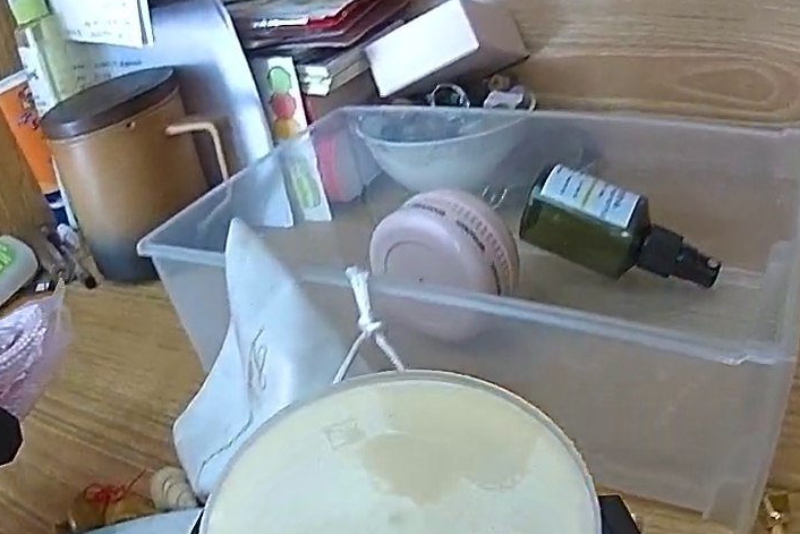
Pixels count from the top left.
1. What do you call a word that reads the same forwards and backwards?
A word that reads the same both ways is called a palindrome.
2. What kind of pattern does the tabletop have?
Wood grain
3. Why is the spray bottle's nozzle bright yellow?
The spray bottle's nozzle is actually black, not yellow.
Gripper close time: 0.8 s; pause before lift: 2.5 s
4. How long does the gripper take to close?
The gripper takes 0.8 s to close.
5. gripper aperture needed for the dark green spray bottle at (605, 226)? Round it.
4cm
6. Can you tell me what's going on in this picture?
A clear plastic bin holding a few items, including a round container, sits on a cluttered wooden surface with a brown lidded mug, books and a white drawstring pouch around it.
